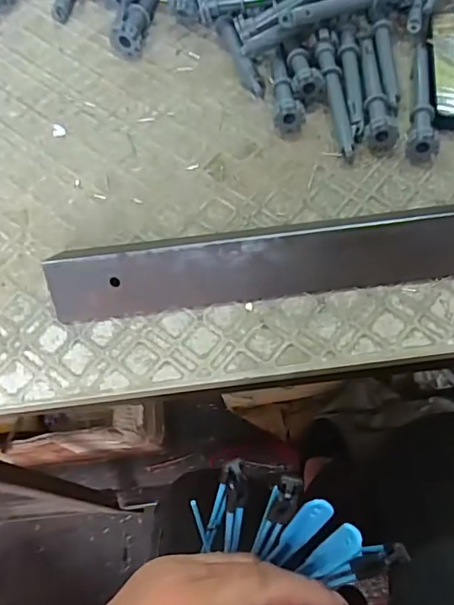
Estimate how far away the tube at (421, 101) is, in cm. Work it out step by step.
Edges: (422, 39), (413, 163)
Physical size ≈ 8.1 cm
Size in the image = √((422 − 413)² + (163 − 39)²) = 124 px
Focal length ≈ 520 px
Distance from the camera = focal length × physical size ÷ size in the image = 520 × 8.1 ÷ 124 = 34.0 cm
